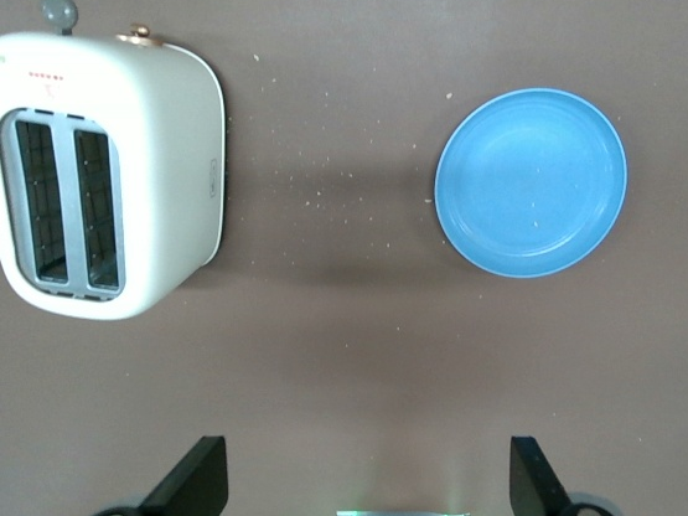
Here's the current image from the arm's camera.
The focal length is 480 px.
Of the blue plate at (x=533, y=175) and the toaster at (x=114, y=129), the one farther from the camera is the blue plate.
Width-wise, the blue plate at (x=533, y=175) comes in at 19.9 cm.
